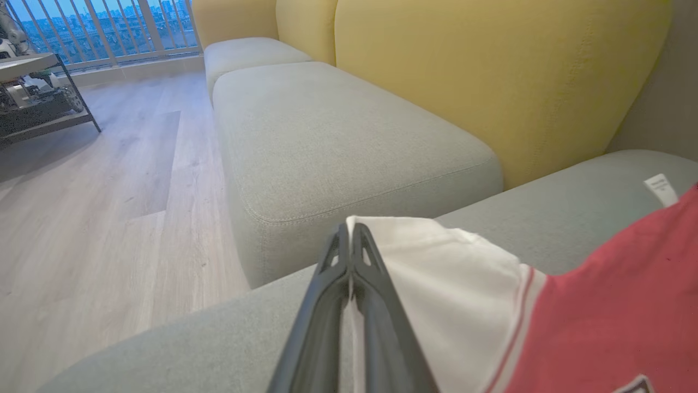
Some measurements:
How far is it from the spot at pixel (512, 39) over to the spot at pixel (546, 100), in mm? 142 millimetres
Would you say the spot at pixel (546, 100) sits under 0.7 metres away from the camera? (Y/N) Y
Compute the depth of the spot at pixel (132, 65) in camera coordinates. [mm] 2692 millimetres
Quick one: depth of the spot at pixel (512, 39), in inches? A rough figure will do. 21 inches
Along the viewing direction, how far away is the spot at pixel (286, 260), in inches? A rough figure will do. 17 inches
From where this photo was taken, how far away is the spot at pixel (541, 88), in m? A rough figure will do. 0.50 metres
